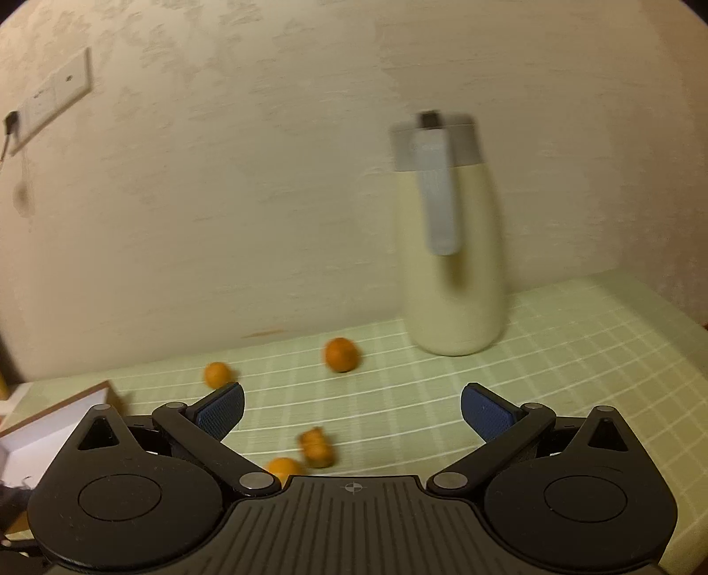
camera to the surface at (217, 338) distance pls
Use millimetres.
516mm
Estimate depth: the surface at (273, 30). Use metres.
0.319m
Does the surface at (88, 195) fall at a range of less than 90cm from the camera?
Yes
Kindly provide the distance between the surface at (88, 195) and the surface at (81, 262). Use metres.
0.125m
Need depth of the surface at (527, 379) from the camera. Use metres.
0.318m
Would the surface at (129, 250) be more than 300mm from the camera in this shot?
Yes
